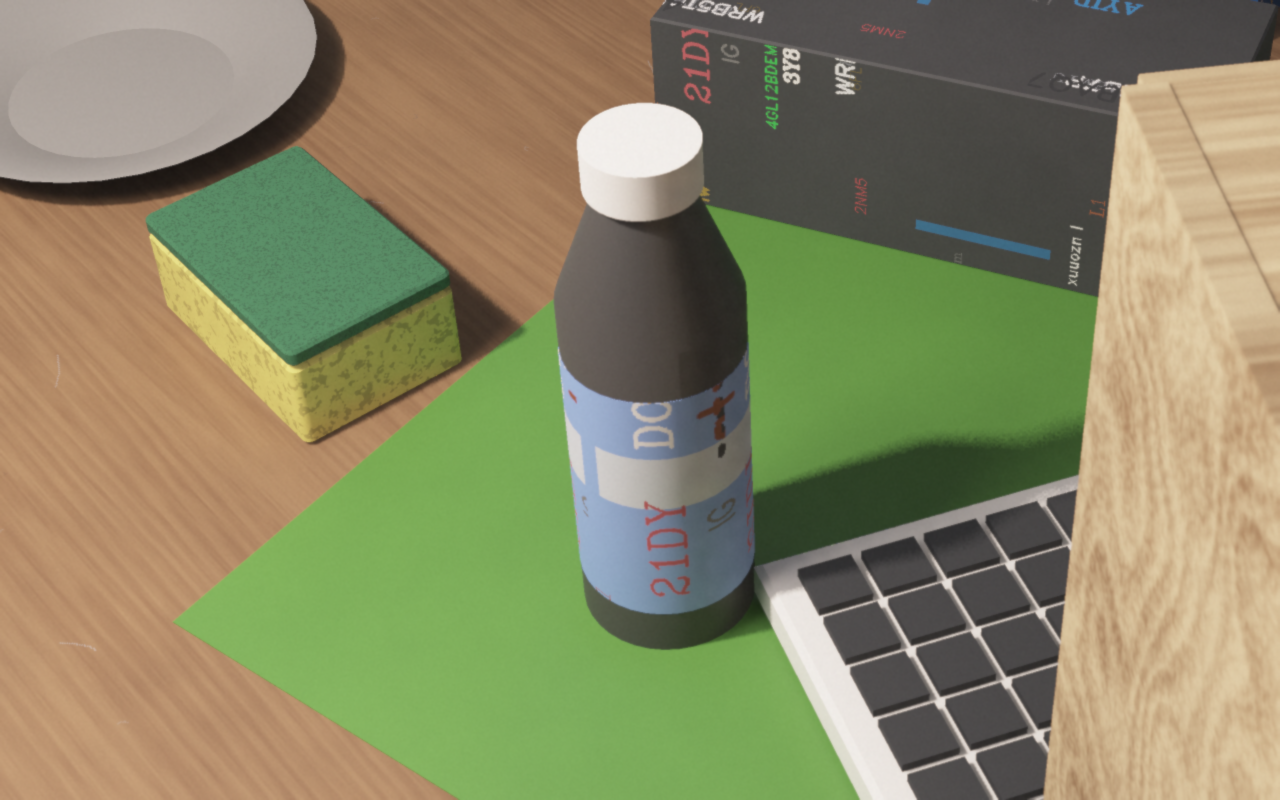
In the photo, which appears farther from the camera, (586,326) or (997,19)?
(997,19)

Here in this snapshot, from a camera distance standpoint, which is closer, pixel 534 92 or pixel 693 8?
pixel 693 8

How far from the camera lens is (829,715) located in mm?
584

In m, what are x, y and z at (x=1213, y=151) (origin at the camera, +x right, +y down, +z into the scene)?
(0.090, -0.039, 0.349)

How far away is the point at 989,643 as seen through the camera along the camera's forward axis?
593 mm

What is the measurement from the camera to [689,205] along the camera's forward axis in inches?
20.95

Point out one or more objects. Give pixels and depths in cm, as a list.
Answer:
- sponge [305, 291]: 68.4 cm
- box [934, 114]: 70.0 cm

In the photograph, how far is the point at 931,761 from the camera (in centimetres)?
56.7

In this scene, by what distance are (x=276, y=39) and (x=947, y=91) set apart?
277 millimetres

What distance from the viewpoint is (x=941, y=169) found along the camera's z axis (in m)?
0.713

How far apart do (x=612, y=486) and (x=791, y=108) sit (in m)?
0.194

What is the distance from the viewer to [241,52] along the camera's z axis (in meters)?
0.843

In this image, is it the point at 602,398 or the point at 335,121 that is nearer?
the point at 602,398

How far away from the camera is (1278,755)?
316 millimetres

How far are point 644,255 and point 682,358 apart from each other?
0.095 feet

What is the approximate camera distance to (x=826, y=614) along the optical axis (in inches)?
23.89

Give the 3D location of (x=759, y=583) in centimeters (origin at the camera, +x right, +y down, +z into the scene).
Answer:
(3.4, 5.2, 62.2)

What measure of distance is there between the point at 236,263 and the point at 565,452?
12.0 centimetres
